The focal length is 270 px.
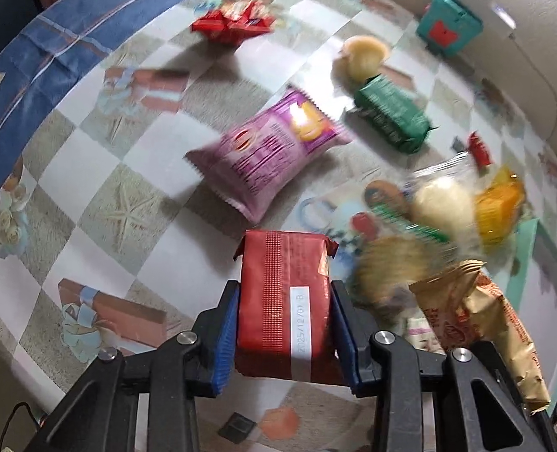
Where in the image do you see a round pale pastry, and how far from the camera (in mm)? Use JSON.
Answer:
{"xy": [364, 54], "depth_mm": 205}

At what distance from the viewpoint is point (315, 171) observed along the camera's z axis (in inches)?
7.95

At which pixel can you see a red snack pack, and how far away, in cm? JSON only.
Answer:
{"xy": [286, 308], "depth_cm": 10.3}

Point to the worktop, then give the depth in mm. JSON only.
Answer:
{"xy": [79, 164], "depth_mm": 170}

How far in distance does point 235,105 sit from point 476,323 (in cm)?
22.4

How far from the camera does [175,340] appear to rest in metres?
0.074

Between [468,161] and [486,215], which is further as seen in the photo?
[468,161]

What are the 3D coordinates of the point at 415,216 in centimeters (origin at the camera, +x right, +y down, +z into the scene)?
(10.9, -0.7, 19.3)

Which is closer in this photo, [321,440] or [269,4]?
[321,440]

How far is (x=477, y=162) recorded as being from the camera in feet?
0.783

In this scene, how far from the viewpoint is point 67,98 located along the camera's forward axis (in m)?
0.177

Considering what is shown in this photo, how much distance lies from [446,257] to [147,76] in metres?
0.295

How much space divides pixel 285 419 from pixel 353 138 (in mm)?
232

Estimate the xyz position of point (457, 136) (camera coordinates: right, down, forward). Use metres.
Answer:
(0.204, -0.102, 0.243)

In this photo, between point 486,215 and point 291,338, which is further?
point 486,215

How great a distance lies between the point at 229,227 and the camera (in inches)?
7.18

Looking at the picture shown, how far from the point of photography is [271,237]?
0.402ft

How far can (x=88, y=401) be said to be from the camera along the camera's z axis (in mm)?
47

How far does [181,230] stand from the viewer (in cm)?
17.6

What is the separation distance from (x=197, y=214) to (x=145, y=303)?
72 mm
